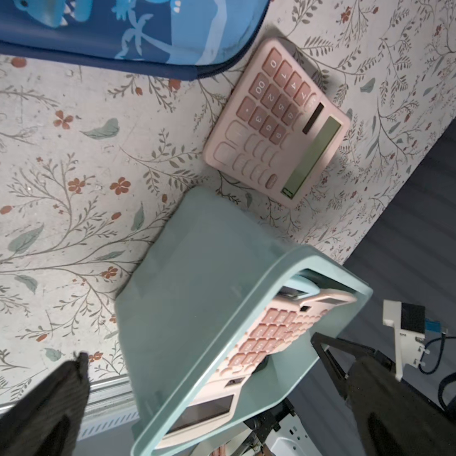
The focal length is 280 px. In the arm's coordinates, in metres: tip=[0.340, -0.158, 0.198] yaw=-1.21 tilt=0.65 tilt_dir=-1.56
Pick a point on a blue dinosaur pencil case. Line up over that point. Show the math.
Blue dinosaur pencil case: at (161, 21)
Where the gripper would land: (73, 155)
Error right in the picture ≈ 0.064 m
Error up in the picture ≈ 0.079 m
Picture right, in the arm's axes = (cos(yaw), sin(yaw)) = (cos(-1.21), sin(-1.21)) = (0.353, -0.936)
Picture up, in the arm's axes = (-sin(yaw), cos(yaw)) = (0.936, 0.353)
Move = error right * picture right + error up * picture up = 0.064 * (0.353, -0.936) + 0.079 * (0.936, 0.353) = (0.097, -0.032) m
Target = tip + move = (0.340, -0.158) + (0.097, -0.032) = (0.437, -0.190) m
Length of the move = sqrt(0.097^2 + (-0.032)^2) = 0.102 m
Lined up to begin with (within 0.02 m)? 0.102 >= 0.02, so no
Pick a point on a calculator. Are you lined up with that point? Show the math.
Calculator: at (280, 130)
Where the gripper would land: (73, 155)
Error right in the picture ≈ 0.194 m
Error up in the picture ≈ -0.020 m, after correcting for the viewing angle (in raw pixels, the point is above the landing spot)
Picture right, in the arm's axes = (cos(yaw), sin(yaw)) = (cos(-1.21), sin(-1.21)) = (0.353, -0.936)
Picture up, in the arm's axes = (-sin(yaw), cos(yaw)) = (0.936, 0.353)
Move = error right * picture right + error up * picture up = 0.194 * (0.353, -0.936) + (-0.020) * (0.936, 0.353) = (0.050, -0.189) m
Target = tip + move = (0.340, -0.158) + (0.050, -0.189) = (0.390, -0.347) m
Length of the move = sqrt(0.050^2 + (-0.189)^2) = 0.196 m
Lined up (within 0.02 m)? 0.196 >= 0.02, so no
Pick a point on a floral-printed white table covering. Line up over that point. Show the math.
Floral-printed white table covering: at (6, 175)
Where the gripper would land: (73, 155)
Error right in the picture ≈ -0.044 m
Error up in the picture ≈ -0.001 m
Picture right, in the arm's axes = (cos(yaw), sin(yaw)) = (cos(-1.21), sin(-1.21)) = (0.353, -0.936)
Picture up, in the arm's axes = (-sin(yaw), cos(yaw)) = (0.936, 0.353)
Move = error right * picture right + error up * picture up = -0.044 * (0.353, -0.936) + (-0.001) * (0.936, 0.353) = (-0.016, 0.041) m
Target = tip + move = (0.340, -0.158) + (-0.016, 0.041) = (0.324, -0.117) m
Length of the move = sqrt((-0.016)^2 + 0.041^2) = 0.044 m
Lined up to begin with (within 0.02 m)? 0.044 >= 0.02, so no
